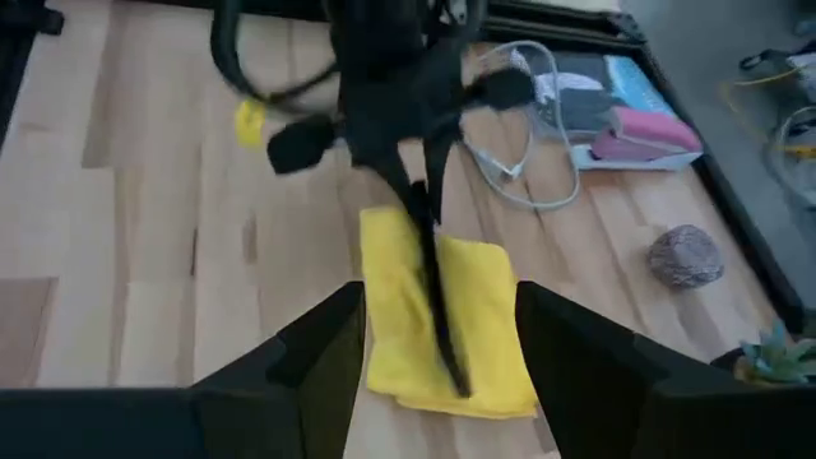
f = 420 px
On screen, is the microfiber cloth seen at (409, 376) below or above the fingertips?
below

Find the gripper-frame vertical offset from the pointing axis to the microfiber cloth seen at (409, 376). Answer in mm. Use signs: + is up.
-153

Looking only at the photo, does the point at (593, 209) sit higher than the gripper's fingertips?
yes

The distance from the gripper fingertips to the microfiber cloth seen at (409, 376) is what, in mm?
217

